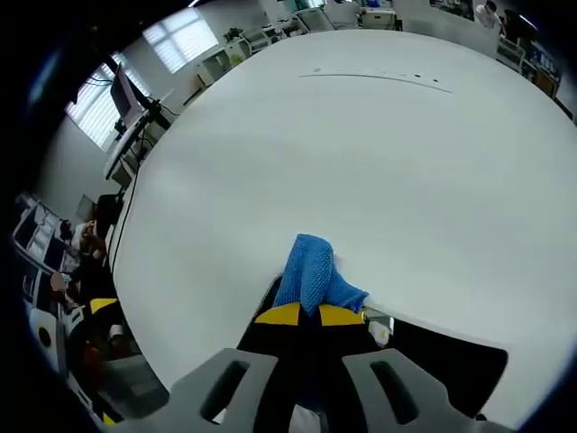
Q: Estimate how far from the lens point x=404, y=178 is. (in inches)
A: around 6.2 inches
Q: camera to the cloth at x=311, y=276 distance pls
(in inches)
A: around 4.4 inches
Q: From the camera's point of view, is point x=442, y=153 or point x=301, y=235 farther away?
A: point x=442, y=153
